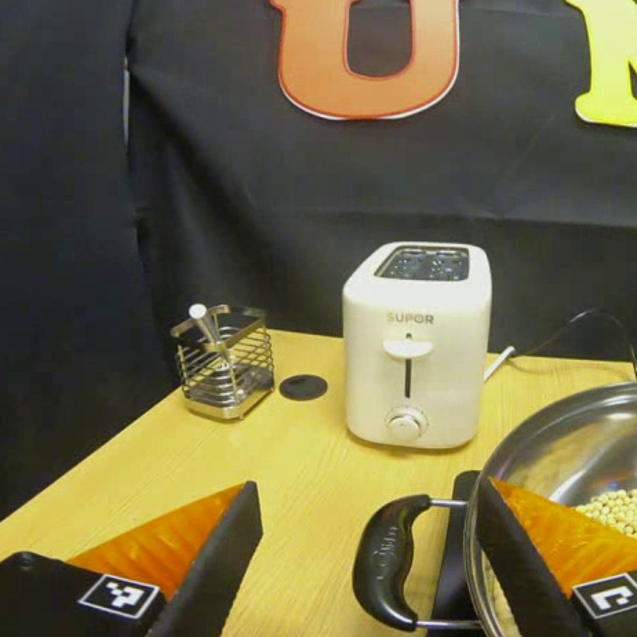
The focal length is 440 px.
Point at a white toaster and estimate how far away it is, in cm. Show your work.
Location: (417, 297)
Edge pixels: (344, 345), (486, 345)
Span in pixels = 486 − 344 = 142 px
True span ≈ 11.7 cm
Distance = focal length × true span ÷ span in pixels = 440 × 11.7 ÷ 142 = 36.3 cm
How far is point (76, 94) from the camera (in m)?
0.506
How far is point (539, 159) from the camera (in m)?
0.589
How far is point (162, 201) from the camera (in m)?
0.672
